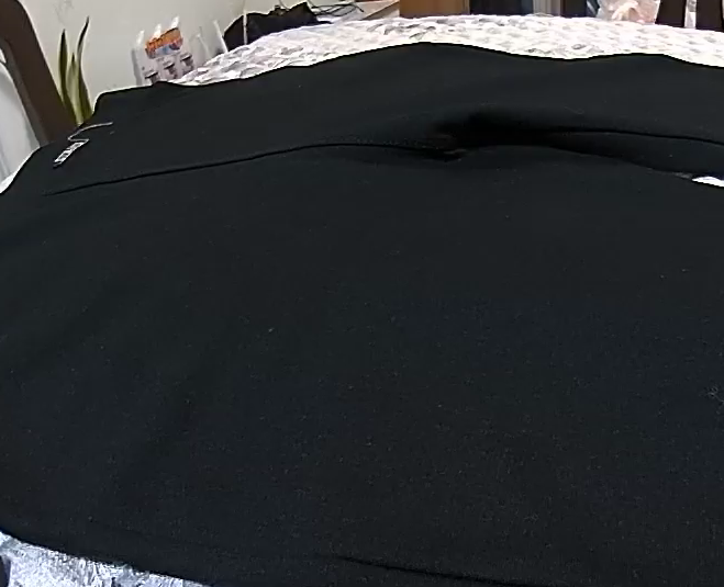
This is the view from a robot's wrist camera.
The spot at column 482, row 438 appears at a camera distance of 15 cm.
The spot at column 19, row 426 appears at a camera distance of 19 cm.
The spot at column 280, row 447 appears at a camera distance of 16 cm.
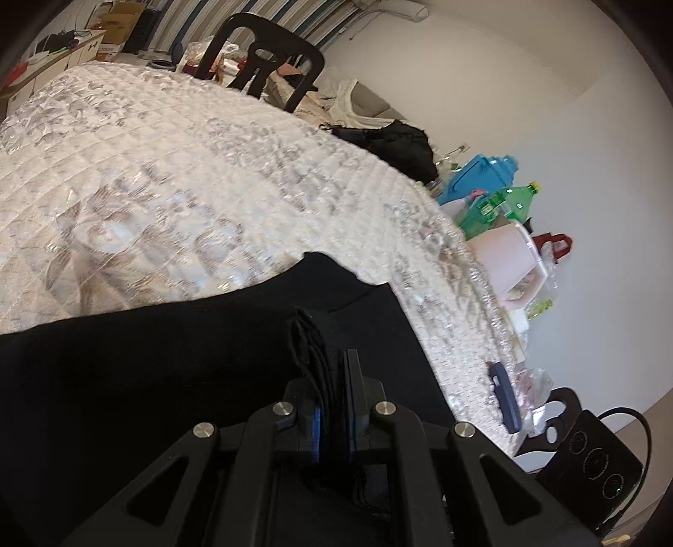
The spot at column 465, row 342 appears at a camera distance of 40 cm.
The spot at column 410, row 359 appears at a camera distance of 24 cm.
The spot at column 406, row 91 appears at a camera distance of 200 cm.
